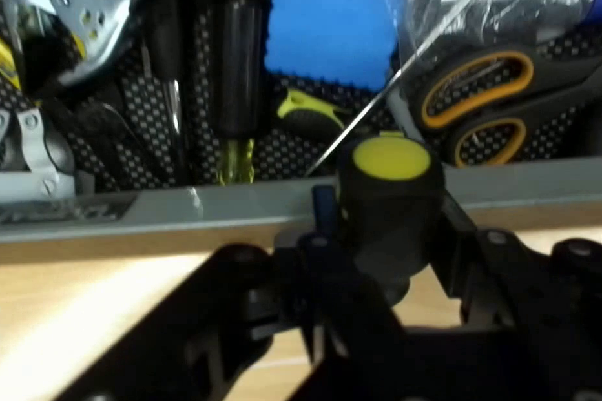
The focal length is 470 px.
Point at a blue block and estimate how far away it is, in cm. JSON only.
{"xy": [332, 33], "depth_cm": 25.1}
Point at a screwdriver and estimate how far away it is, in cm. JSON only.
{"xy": [163, 22], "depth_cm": 26.0}
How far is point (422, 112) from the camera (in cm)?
27.6
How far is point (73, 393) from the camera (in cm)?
8.0
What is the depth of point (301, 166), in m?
0.31
